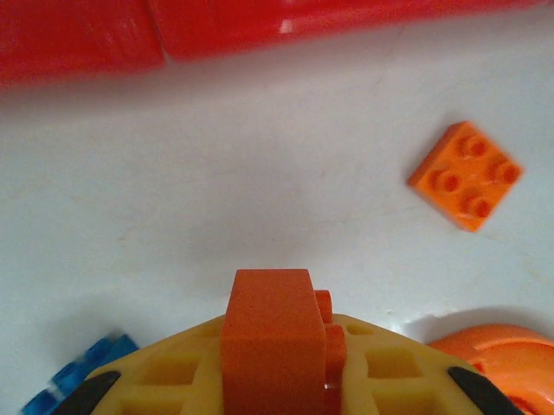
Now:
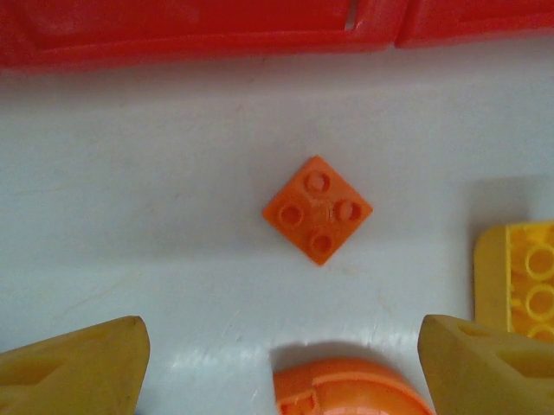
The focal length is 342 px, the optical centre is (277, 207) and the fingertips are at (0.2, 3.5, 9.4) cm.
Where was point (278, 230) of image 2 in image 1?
[433, 198]
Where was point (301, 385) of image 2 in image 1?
[464, 353]
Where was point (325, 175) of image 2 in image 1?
[476, 140]
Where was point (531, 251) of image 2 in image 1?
out of view
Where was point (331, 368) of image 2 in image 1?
[488, 335]
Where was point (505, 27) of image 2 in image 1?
out of view
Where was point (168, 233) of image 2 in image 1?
[316, 212]
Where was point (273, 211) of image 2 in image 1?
[424, 180]
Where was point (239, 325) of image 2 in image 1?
[389, 298]
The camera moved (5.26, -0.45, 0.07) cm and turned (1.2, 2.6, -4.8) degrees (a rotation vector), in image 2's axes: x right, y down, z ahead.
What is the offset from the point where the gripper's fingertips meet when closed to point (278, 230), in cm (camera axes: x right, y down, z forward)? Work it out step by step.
Match in image 1: (433, 198)
Lens distortion: small
Corrected for the turn = (433, 198) rotated by (-1.2, -2.6, 4.8) degrees = (415, 217)
Disparity in x = 415 − 278 = 137 px
Pixels from centre = 415 − 277 = 138 px
Depth = (focal length × move right − pixels from centre × move ahead) / disparity = (342 × 5.26 − 138 × 0.07) / 137 = (1798.92 − 9.66) / 137 = 1789.26 / 137 = 13.1 cm
Right of the camera = (x − centre x) × depth / focal length = (278 − 277) × 13.1 / 342 = 0.0 cm
Down from the camera = (y − centre y) × depth / focal length = (230 − 207) × 13.1 / 342 = 0.9 cm
Offset = (right, down, depth) − fingertips = (0.0, 0.9, 13.1) − (0.2, 3.5, 9.4) = (-0.2, -2.6, 3.7) cm
Is that point where the fingertips would close? no
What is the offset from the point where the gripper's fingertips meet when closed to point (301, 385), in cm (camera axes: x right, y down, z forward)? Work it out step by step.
Match in image 1: (464, 353)
Lens distortion: small
Corrected for the turn = (464, 353) rotated by (-1.2, -2.6, 4.8) degrees = (433, 372)
Disparity in x = 433 − 301 = 132 px
Pixels from centre = 433 − 277 = 156 px
Depth = (focal length × move right − pixels from centre × move ahead) / disparity = (342 × 5.26 − 156 × 0.07) / 132 = (1798.92 − 10.92) / 132 = 1788 / 132 = 13.5 cm
Right of the camera = (x − centre x) × depth / focal length = (301 − 277) × 13.5 / 342 = 0.9 cm
Down from the camera = (y − centre y) × depth / focal length = (385 − 207) × 13.5 / 342 = 7.0 cm
Offset = (right, down, depth) − fingertips = (0.9, 7.0, 13.5) − (0.2, 3.5, 9.4) = (0.7, 3.5, 4.1) cm
Is that point where the fingertips would close? no
